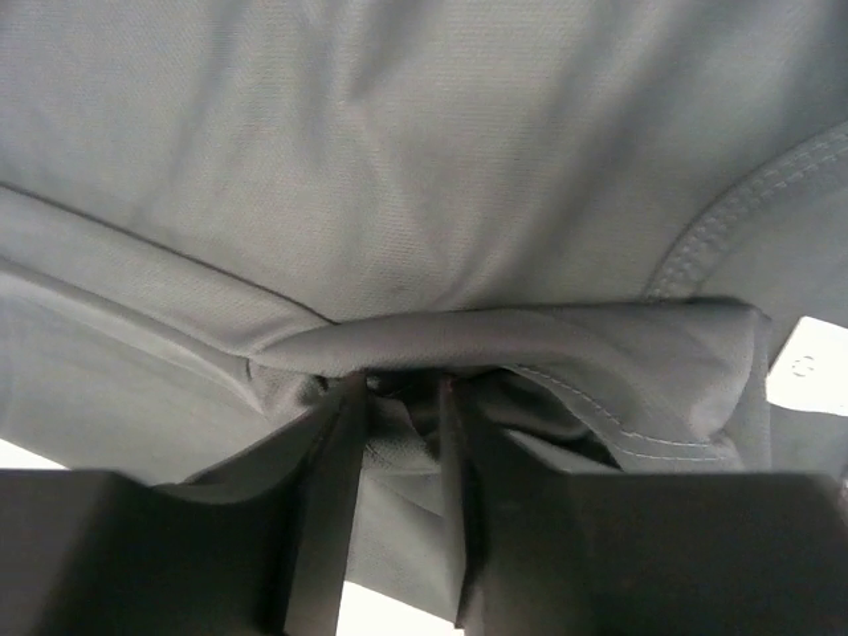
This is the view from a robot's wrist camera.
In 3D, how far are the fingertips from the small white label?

4.4 inches.

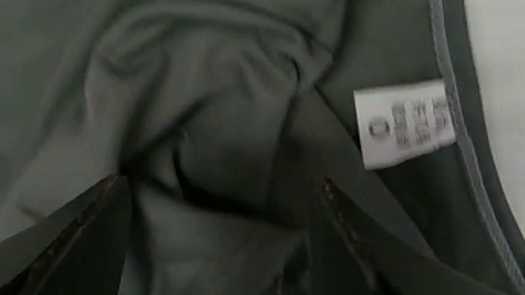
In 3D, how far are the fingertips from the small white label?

3.2 inches.

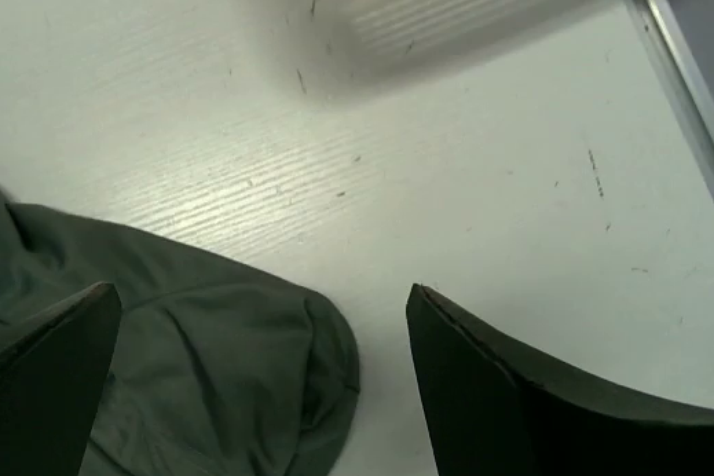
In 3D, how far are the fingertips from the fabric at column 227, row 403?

6.4 inches.

